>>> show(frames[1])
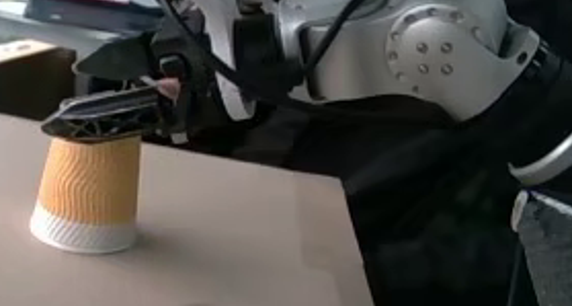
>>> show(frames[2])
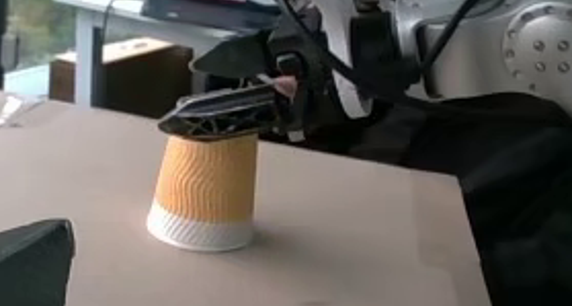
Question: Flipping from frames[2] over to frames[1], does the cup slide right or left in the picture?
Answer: left

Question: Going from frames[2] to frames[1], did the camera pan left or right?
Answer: right

